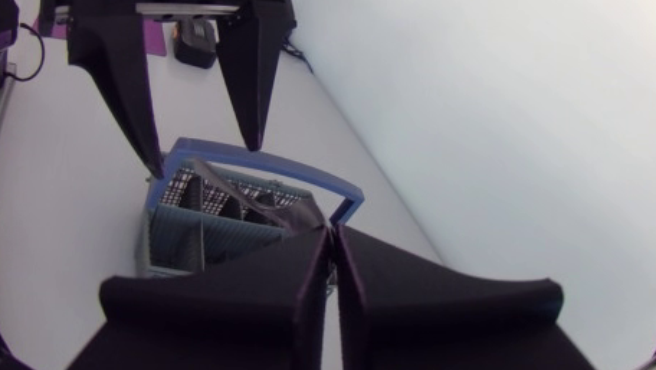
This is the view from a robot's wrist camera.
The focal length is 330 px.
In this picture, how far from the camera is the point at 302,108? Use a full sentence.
The point at 302,108 sits 87.7 cm from the camera.
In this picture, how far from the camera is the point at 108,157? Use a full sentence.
The point at 108,157 sits 41.7 cm from the camera.
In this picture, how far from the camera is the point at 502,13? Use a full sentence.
The point at 502,13 sits 64.4 cm from the camera.
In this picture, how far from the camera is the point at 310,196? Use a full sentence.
The point at 310,196 sits 46.3 cm from the camera.
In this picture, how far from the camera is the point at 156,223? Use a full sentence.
The point at 156,223 sits 31.9 cm from the camera.
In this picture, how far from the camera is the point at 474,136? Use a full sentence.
The point at 474,136 sits 72.7 cm from the camera.
